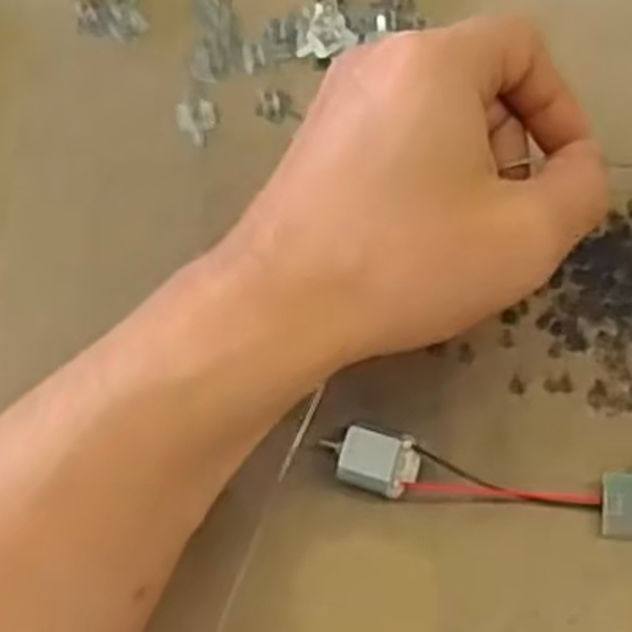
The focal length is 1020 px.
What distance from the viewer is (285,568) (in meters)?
0.318

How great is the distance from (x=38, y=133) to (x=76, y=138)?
0.042 feet

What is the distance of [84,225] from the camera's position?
34.3cm

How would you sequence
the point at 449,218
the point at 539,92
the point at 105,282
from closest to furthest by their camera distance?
the point at 449,218 → the point at 539,92 → the point at 105,282

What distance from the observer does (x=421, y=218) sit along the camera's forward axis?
0.255 m

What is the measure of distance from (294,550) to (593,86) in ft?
0.626

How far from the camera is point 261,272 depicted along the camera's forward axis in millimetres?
263

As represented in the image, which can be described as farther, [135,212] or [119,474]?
[135,212]

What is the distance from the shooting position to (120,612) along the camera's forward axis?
271 millimetres

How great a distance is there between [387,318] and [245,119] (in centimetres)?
12.9

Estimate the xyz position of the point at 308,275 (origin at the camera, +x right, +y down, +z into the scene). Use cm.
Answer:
(-0.2, -1.1, 25.9)

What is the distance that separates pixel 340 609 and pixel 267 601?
22mm

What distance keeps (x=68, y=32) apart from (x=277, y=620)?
214 mm

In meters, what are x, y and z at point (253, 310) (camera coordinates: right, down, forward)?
(-0.016, -0.002, 0.259)

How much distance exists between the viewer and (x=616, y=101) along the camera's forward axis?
0.357 m

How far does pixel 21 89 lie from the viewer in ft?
1.152

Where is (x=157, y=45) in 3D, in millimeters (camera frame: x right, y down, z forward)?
(-58, -99, 363)

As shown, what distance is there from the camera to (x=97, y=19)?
364 millimetres

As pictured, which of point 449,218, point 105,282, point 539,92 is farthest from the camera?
point 105,282

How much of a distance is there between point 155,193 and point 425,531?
0.473 feet

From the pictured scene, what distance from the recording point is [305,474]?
1.057 ft

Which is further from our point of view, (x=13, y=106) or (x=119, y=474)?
(x=13, y=106)

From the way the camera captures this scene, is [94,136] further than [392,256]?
Yes
